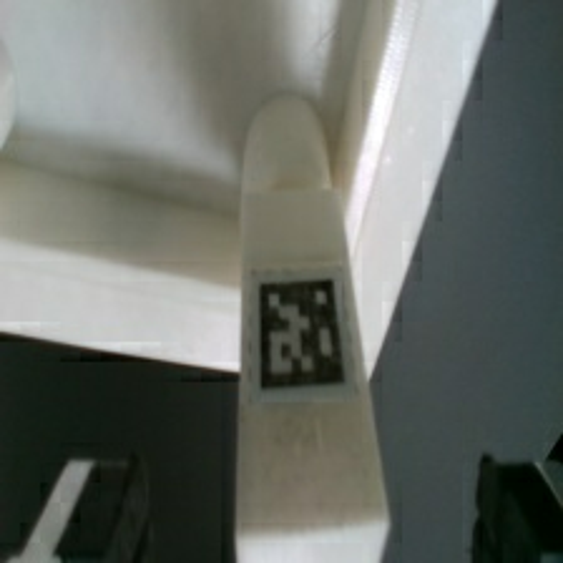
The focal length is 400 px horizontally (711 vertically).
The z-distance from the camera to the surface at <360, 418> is 9 cm.
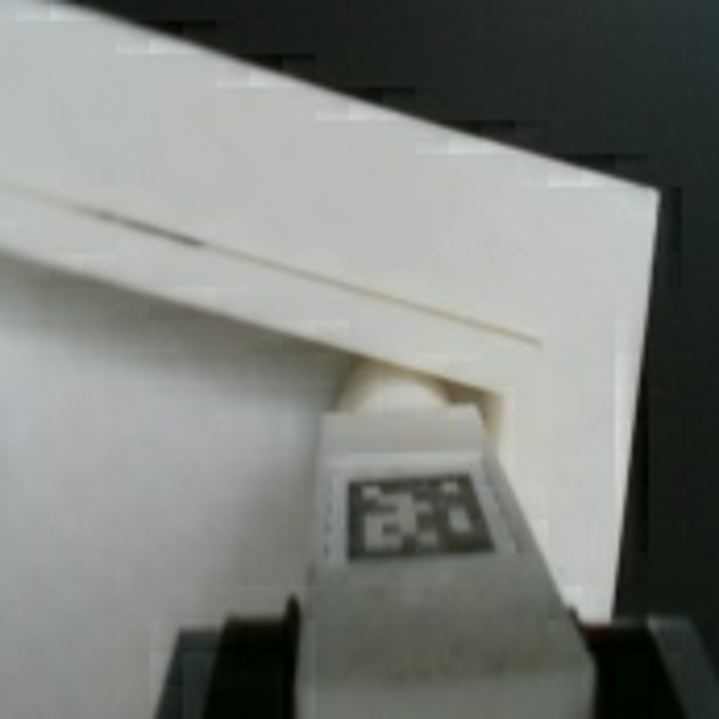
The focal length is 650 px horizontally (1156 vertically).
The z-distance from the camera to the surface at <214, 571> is 16 cm.
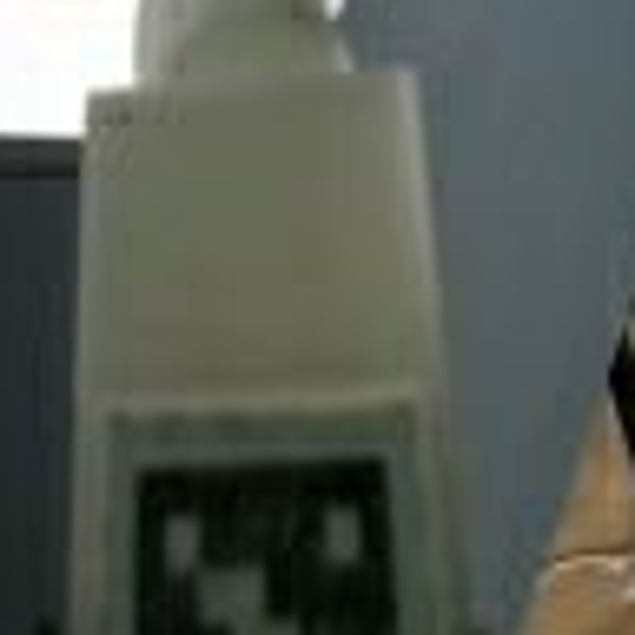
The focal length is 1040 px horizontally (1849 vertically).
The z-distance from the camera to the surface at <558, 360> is 36 cm.
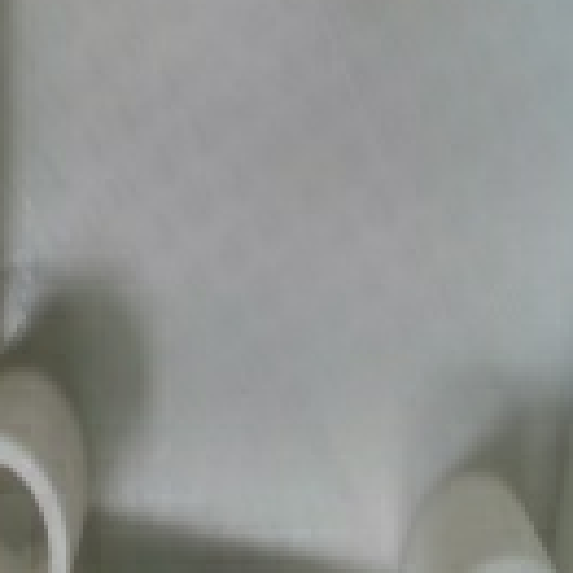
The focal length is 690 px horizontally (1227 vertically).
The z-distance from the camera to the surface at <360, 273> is 17 cm.
